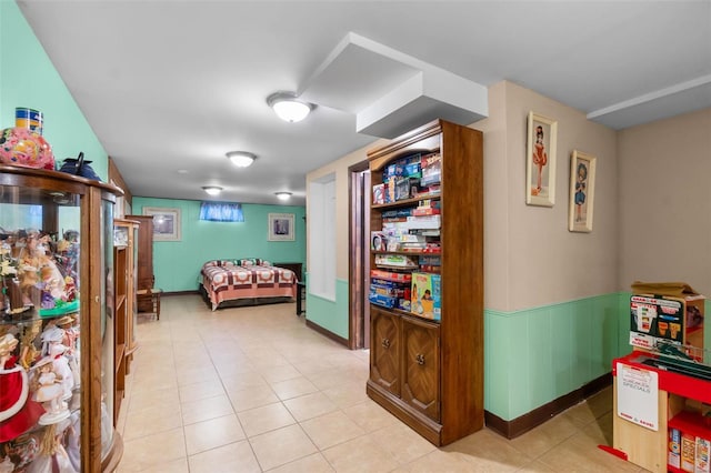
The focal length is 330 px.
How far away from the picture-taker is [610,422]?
248 cm

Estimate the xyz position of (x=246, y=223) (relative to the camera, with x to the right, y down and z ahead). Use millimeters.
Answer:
(-3135, -366, 9328)

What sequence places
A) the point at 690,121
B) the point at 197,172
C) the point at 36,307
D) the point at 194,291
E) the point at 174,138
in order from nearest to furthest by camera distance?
the point at 36,307 < the point at 690,121 < the point at 174,138 < the point at 197,172 < the point at 194,291

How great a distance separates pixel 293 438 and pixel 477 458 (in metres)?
1.24

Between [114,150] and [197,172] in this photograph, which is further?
[197,172]

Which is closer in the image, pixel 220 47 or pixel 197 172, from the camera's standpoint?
pixel 220 47

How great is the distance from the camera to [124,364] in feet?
10.4

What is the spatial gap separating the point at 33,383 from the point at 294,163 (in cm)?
390

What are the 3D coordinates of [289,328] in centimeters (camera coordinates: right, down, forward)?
(-107, 149, 529)

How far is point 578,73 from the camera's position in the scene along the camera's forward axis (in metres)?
2.20

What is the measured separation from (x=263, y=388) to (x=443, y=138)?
273 centimetres

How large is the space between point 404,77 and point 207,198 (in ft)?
24.5

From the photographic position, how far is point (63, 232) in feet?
4.75

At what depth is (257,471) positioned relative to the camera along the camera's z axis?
6.48ft

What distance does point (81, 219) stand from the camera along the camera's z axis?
1376 millimetres

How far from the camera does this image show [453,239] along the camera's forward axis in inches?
88.7

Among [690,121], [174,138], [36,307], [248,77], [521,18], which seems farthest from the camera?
[174,138]

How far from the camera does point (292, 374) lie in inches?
135

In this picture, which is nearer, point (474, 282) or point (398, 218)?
point (474, 282)

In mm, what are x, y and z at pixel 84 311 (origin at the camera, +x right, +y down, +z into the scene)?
(-1144, 317, 1377)

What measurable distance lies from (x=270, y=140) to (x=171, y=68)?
1578mm

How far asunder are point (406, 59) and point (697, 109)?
2589 mm

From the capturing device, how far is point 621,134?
3172 mm
